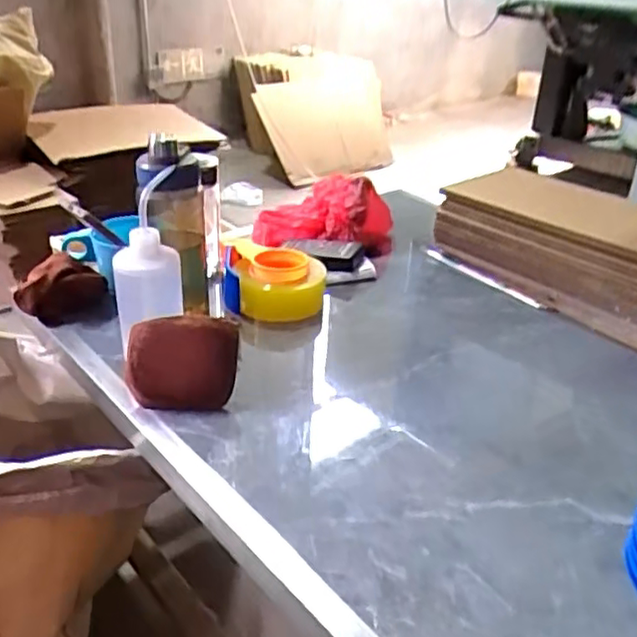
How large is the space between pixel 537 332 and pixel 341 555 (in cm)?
46.3

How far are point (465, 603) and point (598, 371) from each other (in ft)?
1.320

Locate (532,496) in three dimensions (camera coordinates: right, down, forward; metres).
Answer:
(0.196, 0.163, 0.609)

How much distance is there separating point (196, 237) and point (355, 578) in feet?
1.591

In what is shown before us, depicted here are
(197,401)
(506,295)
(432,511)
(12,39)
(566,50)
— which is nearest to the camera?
(432,511)

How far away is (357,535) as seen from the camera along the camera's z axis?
1.848 ft

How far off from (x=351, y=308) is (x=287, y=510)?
0.453m

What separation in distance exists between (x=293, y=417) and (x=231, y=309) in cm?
28.2

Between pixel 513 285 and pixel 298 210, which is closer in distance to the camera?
pixel 513 285

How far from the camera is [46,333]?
2.881ft

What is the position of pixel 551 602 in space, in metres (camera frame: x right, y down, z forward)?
(0.180, 0.219, 0.511)

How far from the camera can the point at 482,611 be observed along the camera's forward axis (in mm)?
503

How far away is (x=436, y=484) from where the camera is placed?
0.622 m

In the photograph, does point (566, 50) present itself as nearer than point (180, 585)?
No

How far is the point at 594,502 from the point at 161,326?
459mm

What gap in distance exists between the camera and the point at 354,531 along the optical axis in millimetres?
567

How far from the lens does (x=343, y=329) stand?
93.3 centimetres

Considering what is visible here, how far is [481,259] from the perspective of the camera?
99.9cm

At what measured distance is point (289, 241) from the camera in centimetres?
106.3

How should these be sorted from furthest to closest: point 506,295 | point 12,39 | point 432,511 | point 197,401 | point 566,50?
point 12,39
point 566,50
point 506,295
point 197,401
point 432,511

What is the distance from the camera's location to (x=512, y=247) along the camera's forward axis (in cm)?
93.5

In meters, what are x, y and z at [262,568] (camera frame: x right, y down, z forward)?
(-0.047, 0.209, 0.553)

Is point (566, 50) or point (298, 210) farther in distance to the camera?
point (566, 50)
